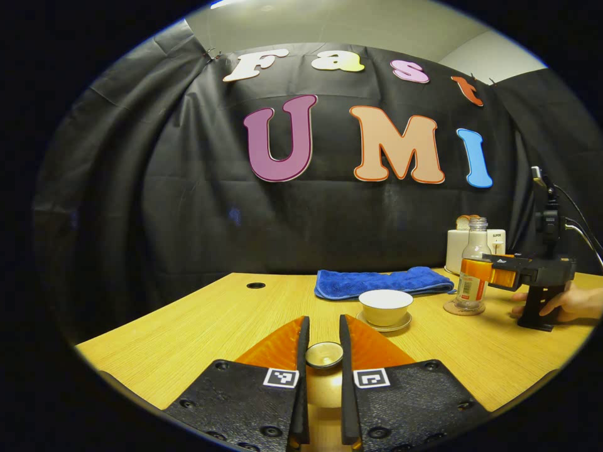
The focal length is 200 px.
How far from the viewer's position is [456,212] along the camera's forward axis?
1.784ft

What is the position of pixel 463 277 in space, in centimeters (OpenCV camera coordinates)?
(28.2, 10.4, 25.8)

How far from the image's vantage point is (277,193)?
2.035ft

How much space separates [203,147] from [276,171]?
32.0 cm

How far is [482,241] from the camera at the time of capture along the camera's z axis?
0.244 m

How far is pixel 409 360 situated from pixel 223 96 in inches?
38.20

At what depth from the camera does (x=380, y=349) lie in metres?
0.086

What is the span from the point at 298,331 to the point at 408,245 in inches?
22.60

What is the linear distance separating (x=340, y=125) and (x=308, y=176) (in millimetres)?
227

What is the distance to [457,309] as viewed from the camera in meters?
0.256

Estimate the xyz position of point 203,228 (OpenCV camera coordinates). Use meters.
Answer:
(-0.339, 0.009, 0.638)

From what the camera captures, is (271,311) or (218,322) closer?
(218,322)

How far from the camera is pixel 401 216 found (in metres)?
0.570

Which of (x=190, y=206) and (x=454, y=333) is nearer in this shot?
(x=454, y=333)

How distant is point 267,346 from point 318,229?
526mm

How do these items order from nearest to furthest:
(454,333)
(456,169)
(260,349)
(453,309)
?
1. (260,349)
2. (454,333)
3. (453,309)
4. (456,169)

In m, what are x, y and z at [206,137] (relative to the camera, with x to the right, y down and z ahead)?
(-0.362, -0.370, 0.625)

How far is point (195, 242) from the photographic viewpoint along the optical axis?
0.629 metres

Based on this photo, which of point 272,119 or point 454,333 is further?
point 272,119

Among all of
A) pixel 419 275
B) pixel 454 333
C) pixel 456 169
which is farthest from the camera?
pixel 456 169

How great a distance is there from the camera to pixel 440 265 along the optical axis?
571mm

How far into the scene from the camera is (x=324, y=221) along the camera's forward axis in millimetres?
607

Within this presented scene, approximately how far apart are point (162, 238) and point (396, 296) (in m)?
0.699
